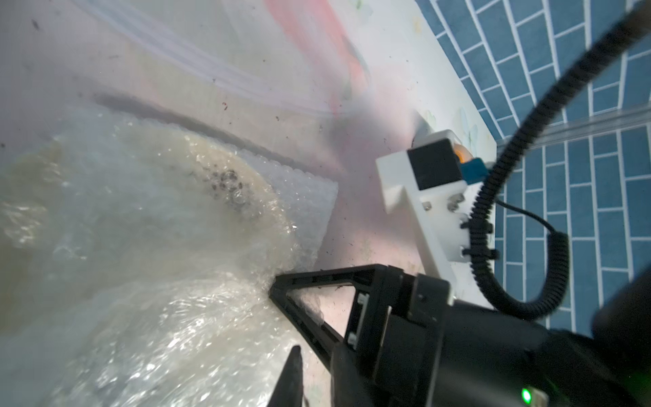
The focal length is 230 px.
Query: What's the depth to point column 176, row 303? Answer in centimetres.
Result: Depth: 13.2 centimetres.
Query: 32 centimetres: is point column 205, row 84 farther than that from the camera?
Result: no
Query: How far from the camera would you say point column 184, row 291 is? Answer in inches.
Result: Roughly 5.3 inches.
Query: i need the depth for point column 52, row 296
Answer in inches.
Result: Point column 52, row 296 sits about 4.1 inches away.
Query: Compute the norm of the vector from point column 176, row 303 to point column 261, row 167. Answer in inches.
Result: Roughly 3.9 inches.
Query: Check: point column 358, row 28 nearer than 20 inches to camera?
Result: yes
